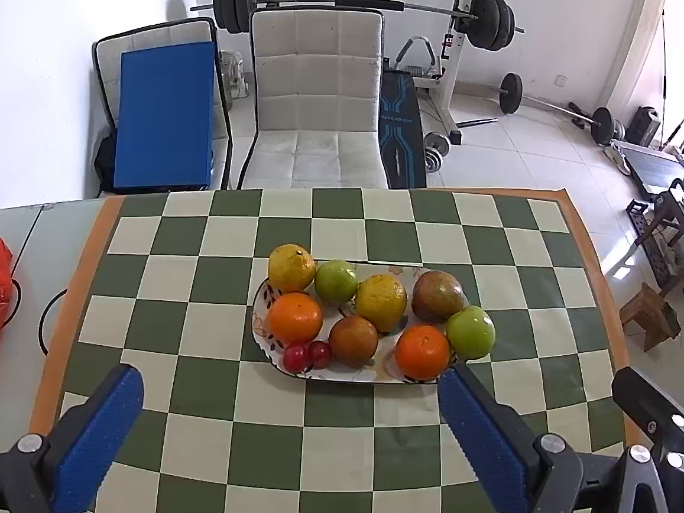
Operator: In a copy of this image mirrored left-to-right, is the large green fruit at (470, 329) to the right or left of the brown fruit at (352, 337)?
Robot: left
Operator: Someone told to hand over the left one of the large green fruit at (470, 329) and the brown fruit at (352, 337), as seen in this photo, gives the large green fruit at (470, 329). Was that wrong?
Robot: yes
